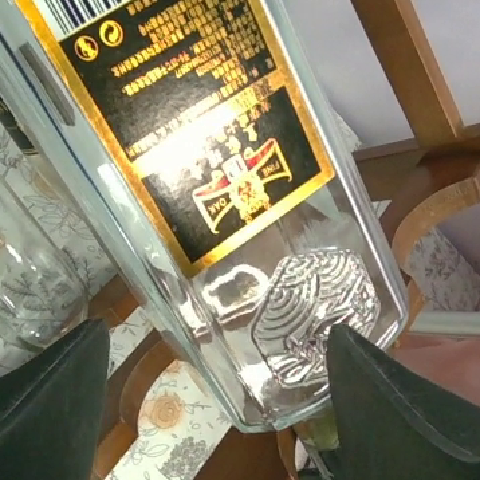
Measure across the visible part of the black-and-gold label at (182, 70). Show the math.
Actual size ≈ 4.3 cm
Opposite edges: (93, 123), (267, 20)
Size in the image = √((267 - 93)² + (123 - 20)²) = 202 px
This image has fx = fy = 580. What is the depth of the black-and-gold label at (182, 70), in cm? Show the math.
Depth = focal length × actual size / size in the image = 580 × 4.3 / 202 = 12.3 cm
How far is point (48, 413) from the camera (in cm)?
10.0
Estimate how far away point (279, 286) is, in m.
0.140
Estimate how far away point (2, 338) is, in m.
0.387
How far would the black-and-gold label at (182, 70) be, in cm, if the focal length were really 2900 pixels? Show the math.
Depth = focal length × actual size / size in the image = 2900 × 4.3 / 202 = 61.7 cm
